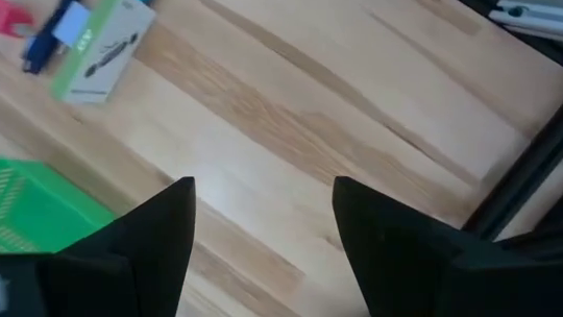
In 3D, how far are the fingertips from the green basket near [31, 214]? around 15.6 in
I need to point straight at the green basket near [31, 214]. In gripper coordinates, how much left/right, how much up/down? left 10.1 in, down 6.8 in
